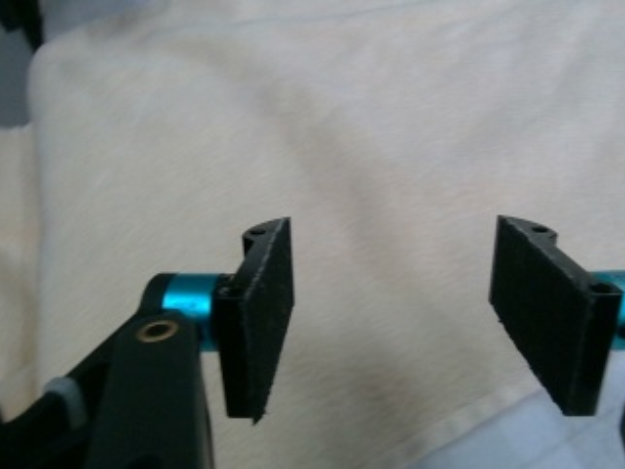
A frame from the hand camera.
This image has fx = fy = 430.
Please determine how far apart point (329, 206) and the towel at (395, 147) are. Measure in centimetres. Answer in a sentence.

A straight line from point (329, 206) to the towel at (395, 147) would be 4.4 cm long.

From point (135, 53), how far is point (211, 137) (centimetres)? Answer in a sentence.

The actual distance between point (135, 53) and point (211, 137) is close to 11.8 cm.

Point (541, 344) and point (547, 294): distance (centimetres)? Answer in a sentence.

Point (541, 344) and point (547, 294) are 1.0 cm apart.

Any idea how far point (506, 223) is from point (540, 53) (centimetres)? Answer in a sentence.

Point (506, 223) and point (540, 53) sit about 16.7 cm from each other.

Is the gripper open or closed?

The gripper is open, with a clear gap between its two jaws.

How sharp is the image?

The image is rather soft and slightly blurry, with little fine detail visible.

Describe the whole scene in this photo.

Two black gripper jaws with shiny blue parts behind them reach in from the left and right sides. Beneath them, a cream, soft-looking fabric with gentle wrinkles covers most of the view, with a paler bluish-white surface showing at the lower right.

